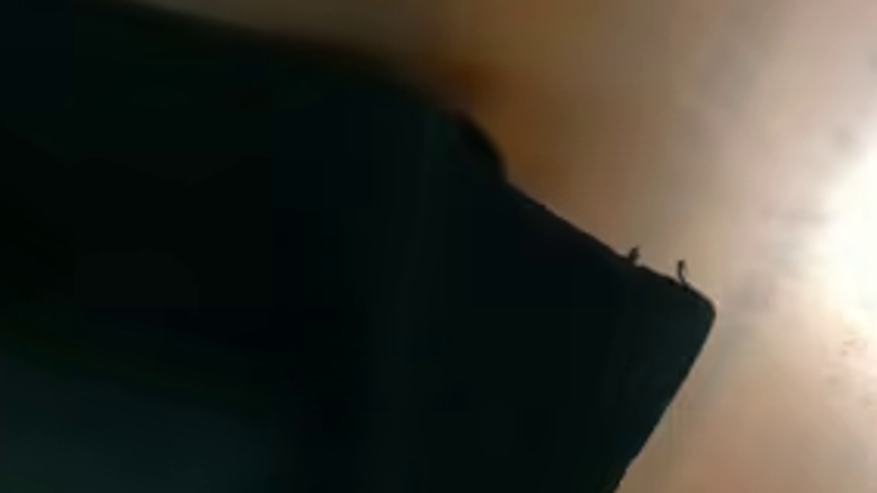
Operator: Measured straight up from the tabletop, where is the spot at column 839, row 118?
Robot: 0 mm
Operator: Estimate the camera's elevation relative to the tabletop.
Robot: 102 mm
